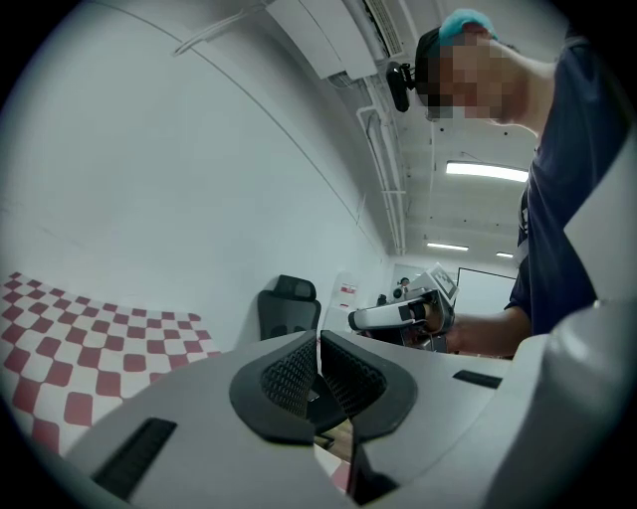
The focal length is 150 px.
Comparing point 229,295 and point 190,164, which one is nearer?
point 190,164

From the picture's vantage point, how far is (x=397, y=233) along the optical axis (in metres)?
3.346

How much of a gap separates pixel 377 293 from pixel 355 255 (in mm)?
2466

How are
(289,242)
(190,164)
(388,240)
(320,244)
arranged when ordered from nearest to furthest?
1. (190,164)
2. (289,242)
3. (320,244)
4. (388,240)

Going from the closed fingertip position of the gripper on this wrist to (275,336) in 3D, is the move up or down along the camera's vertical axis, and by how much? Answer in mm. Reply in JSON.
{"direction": "down", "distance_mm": 496}

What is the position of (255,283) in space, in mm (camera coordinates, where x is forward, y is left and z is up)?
(965, 425, -199)

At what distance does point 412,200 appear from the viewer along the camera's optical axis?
3342 millimetres

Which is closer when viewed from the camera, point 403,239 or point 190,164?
point 190,164

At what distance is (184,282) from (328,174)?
61.79 inches

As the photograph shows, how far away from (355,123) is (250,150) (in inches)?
81.81

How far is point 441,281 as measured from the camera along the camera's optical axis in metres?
0.191

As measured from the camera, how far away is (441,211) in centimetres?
319.3

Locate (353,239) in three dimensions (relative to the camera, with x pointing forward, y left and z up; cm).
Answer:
(224.3, -54.4, 23.8)

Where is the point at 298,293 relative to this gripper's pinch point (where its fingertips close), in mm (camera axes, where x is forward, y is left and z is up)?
(1029, 163, -252)

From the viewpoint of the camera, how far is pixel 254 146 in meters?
0.803

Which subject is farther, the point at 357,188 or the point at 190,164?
the point at 357,188

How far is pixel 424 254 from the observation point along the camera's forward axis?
4376mm

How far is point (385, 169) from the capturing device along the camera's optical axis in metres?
1.777

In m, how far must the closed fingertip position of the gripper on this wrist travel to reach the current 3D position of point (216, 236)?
0.848

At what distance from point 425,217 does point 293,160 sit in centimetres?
420.6

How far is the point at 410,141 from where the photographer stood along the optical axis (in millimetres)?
1927

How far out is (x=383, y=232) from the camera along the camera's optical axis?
3.848 meters

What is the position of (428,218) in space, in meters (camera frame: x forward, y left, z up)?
(3.686, -3.166, 1.049)

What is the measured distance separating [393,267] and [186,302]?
17.535 feet

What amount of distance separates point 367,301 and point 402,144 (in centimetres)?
333.6

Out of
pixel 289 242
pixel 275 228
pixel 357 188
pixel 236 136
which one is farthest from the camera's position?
pixel 357 188

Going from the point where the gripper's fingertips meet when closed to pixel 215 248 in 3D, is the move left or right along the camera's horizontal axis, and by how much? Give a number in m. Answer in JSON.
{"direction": "left", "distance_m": 0.569}
